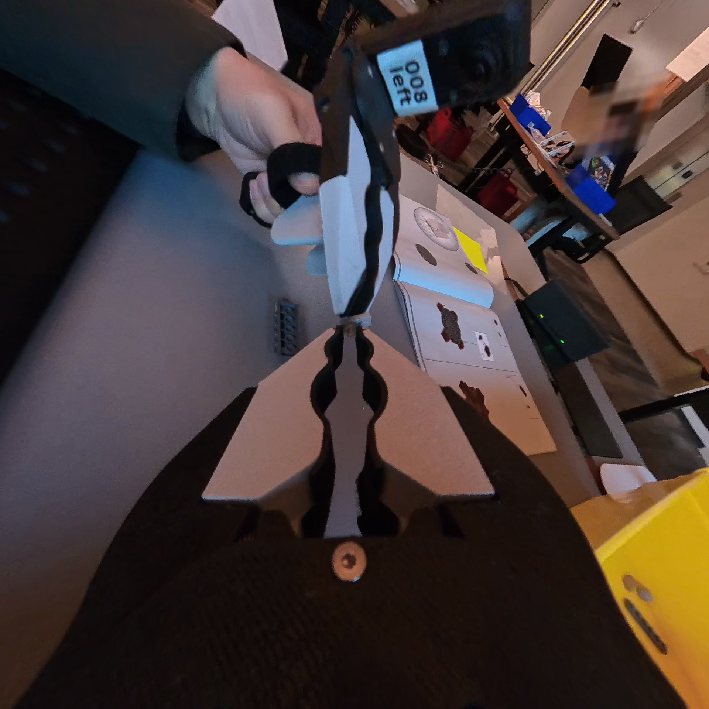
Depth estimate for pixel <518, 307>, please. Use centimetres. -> approx. 49.8 centimetres
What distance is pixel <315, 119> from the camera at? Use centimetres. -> approx. 19.4 centimetres
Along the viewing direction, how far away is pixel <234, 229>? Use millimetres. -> approx. 243 millimetres
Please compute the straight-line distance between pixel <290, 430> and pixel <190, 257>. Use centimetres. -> approx. 18.3 centimetres
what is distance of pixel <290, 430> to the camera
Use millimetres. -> approx. 80 millimetres
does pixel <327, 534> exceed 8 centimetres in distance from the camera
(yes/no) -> yes
